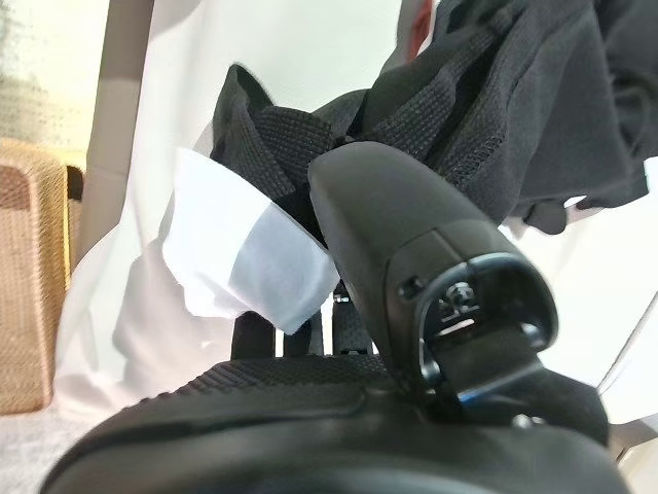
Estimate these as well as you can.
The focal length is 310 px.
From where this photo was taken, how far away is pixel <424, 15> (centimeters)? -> 26.4
